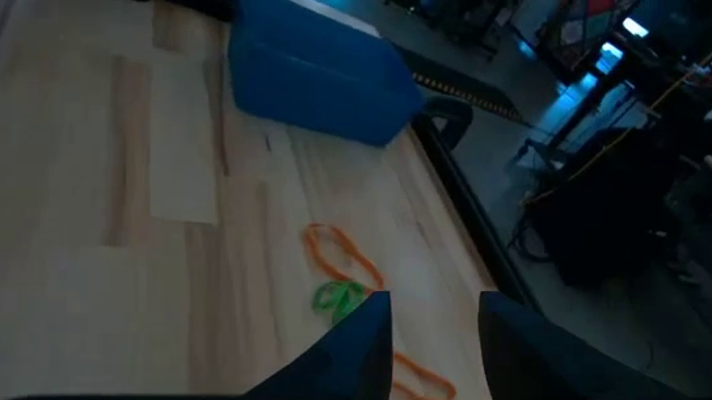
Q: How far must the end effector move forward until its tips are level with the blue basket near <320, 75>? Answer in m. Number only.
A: 0.31
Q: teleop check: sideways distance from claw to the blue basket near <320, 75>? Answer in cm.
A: left by 8
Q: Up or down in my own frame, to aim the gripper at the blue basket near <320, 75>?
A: up
